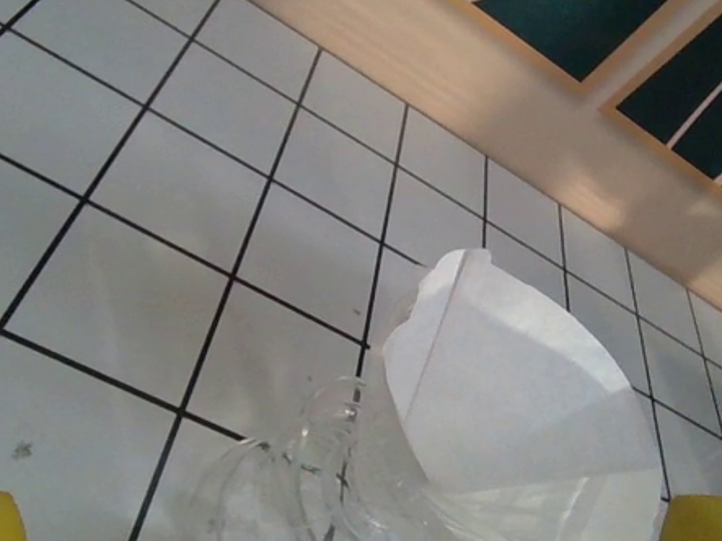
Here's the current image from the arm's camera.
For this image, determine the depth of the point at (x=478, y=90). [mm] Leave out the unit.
623

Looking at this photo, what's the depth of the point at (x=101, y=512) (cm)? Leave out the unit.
28.7

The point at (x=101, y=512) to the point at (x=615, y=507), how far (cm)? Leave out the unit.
21.9

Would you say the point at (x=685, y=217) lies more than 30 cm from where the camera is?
Yes

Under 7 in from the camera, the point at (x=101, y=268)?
No

